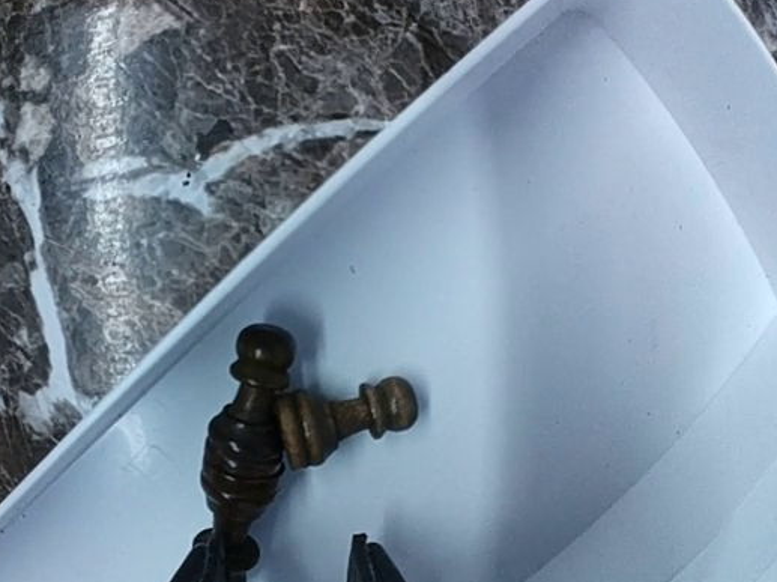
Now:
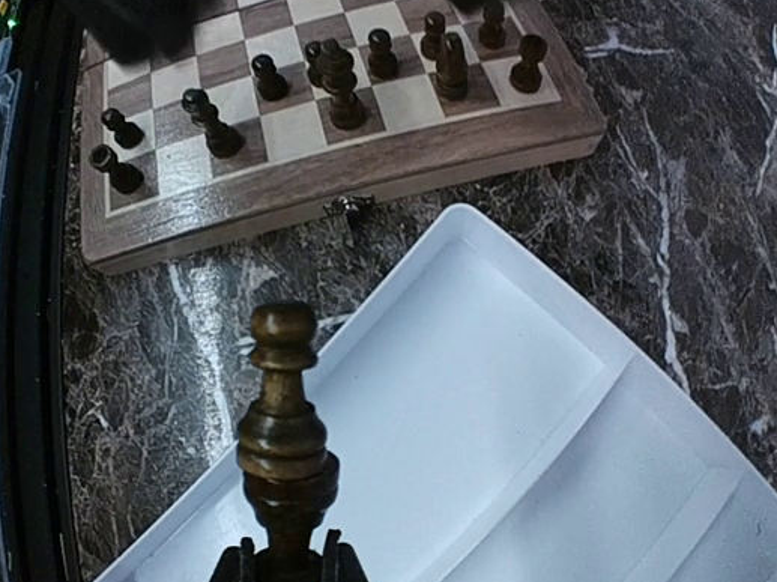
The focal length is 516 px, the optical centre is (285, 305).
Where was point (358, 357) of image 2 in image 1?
[359, 222]
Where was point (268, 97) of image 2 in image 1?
out of view
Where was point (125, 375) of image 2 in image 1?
out of view
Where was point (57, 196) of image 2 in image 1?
out of view
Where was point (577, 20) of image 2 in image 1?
out of view
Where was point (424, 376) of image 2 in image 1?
[501, 284]
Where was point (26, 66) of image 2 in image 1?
out of view
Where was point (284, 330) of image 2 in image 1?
moved
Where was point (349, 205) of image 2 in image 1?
out of view
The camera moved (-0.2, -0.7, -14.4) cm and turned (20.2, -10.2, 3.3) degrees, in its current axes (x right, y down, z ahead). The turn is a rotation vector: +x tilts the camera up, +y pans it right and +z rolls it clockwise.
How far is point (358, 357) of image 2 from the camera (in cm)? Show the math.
In image 1: (359, 222)
Lens distortion: small
With the camera's turn undone = (359, 222) rotated by (-20.2, 10.2, -3.3) degrees = (458, 399)
Parallax in x = 458 - 358 = 100 px
Pixels from centre = 458 - 285 = 173 px
Depth = (focal length * move right - pixels from centre * move ahead) / parallax = (516 * (-0.2) - 173 * (-14.4)) / 100 = (-103.2 - (-2491.2)) / 100 = 2388 / 100 = 23.9 cm
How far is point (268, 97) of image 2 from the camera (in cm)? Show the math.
In image 1: out of view, so can't triangulate
Estimated depth ≈ 25.9 cm
